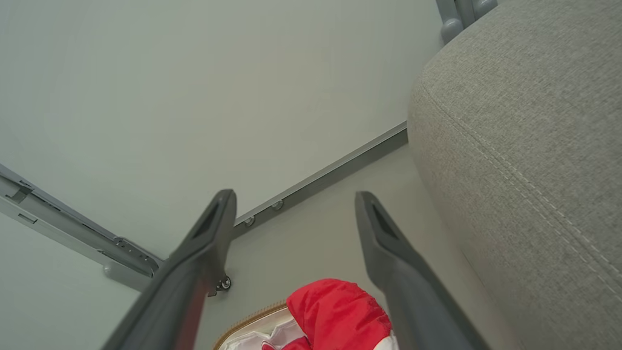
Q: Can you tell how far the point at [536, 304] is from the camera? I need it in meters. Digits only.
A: 0.208
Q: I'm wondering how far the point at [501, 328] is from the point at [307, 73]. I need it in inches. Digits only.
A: 20.7
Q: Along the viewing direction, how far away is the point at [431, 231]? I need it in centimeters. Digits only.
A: 57.5
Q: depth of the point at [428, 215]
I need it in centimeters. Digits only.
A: 59.9
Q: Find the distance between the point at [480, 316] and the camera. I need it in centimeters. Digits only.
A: 45.0
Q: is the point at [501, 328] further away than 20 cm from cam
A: Yes.
